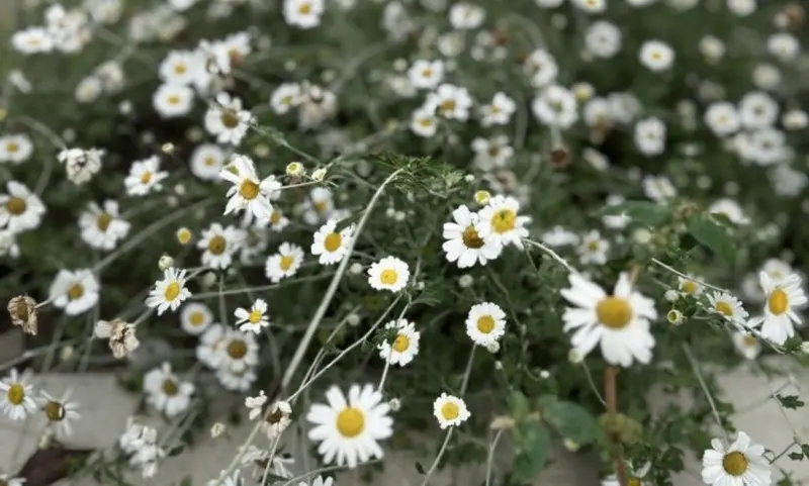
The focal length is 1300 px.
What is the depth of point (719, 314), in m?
0.397
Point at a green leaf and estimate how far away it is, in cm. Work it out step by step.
Pixel: (640, 212)
Edges: (599, 210), (671, 214)
Size in the image = sqrt((671 - 599)^2 + (214 - 210)^2) = 72 px
Actual size: about 2.4 cm
Depth = focal length * actual size / size in the image = 1300 * 2.4 / 72 = 43.3 cm
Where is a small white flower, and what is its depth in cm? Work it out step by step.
Pixel: (167, 391)
Edges: (149, 372), (184, 410)
Size in the image = sqrt((184 - 149)^2 + (410 - 372)^2) = 52 px
Actual size: about 1.8 cm
Depth = focal length * actual size / size in the image = 1300 * 1.8 / 52 = 45.0 cm
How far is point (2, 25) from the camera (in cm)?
57.0
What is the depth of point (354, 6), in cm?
55.9
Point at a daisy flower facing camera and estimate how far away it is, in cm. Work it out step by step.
Pixel: (610, 320)
Edges: (562, 289), (651, 349)
Size in the image = sqrt((651 - 562)^2 + (349 - 289)^2) = 107 px
Actual size: about 2.9 cm
Depth = focal length * actual size / size in the image = 1300 * 2.9 / 107 = 35.2 cm
